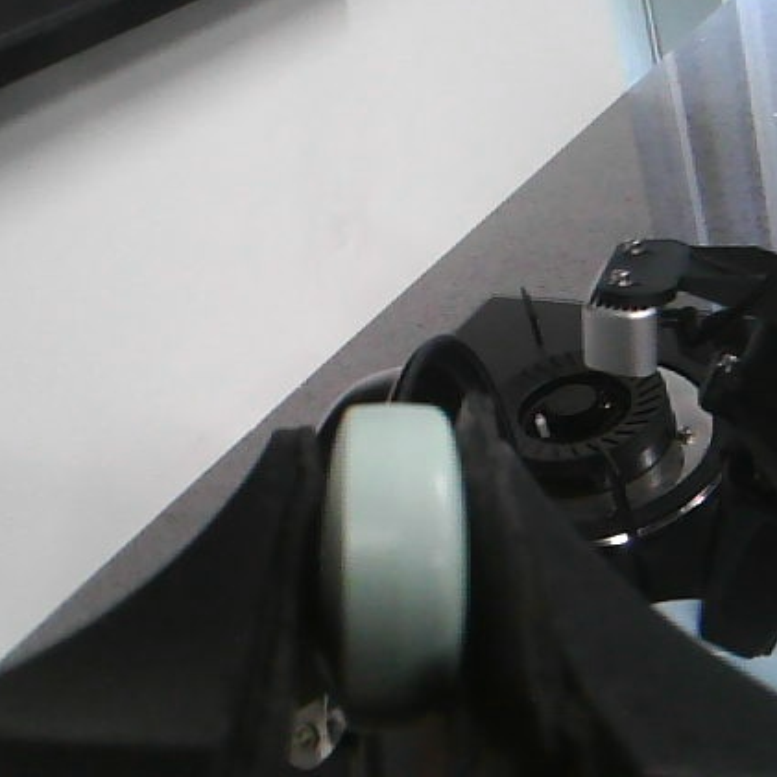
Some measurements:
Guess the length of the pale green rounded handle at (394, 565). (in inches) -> 1.3
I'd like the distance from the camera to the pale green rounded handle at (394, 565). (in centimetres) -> 8.9
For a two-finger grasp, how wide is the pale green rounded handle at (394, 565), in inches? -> 0.6
